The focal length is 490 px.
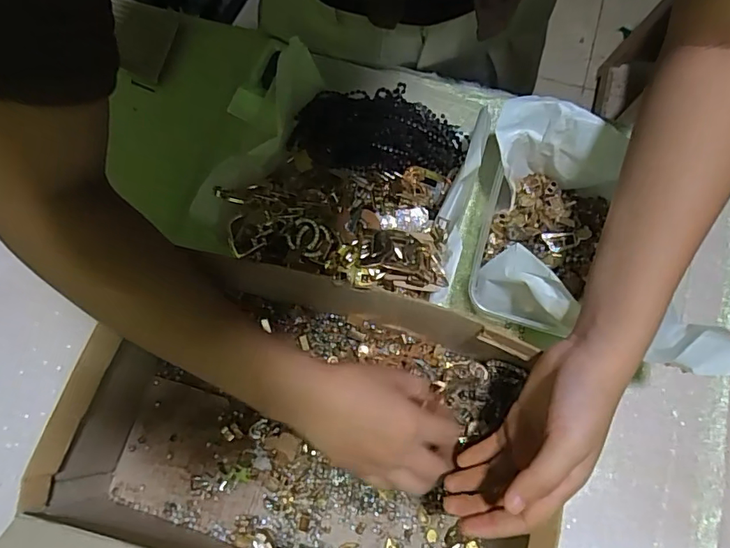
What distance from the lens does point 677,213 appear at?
0.972 ft

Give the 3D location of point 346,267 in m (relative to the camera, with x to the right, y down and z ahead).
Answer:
(-0.014, -0.005, 0.376)

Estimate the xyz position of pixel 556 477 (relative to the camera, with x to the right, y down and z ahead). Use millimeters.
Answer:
(104, 111, 269)

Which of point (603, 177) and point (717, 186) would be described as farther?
point (603, 177)

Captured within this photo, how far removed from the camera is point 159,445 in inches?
16.85

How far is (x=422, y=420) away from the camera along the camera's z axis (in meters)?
0.336

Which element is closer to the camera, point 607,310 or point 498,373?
point 607,310

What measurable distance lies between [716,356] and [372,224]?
256mm

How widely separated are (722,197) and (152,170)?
1.528ft

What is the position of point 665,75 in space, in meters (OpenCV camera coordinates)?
(0.184, -0.121, 0.302)

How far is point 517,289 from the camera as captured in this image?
0.410m

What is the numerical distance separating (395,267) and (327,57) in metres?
0.260

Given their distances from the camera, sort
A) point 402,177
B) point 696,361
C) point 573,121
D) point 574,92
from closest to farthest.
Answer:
point 696,361 → point 573,121 → point 402,177 → point 574,92

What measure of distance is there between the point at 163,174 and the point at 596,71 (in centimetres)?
121.8

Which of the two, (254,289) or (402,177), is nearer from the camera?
(254,289)

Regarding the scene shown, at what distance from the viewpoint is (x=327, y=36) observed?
0.476 m

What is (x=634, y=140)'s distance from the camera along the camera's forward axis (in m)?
0.320

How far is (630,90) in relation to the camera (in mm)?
1283

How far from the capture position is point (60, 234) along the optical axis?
25.8 centimetres

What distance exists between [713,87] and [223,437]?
43.3 cm

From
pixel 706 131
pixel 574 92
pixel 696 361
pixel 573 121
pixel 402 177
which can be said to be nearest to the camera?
pixel 706 131

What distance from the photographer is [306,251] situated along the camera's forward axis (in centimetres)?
37.5

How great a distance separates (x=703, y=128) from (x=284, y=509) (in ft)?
1.336
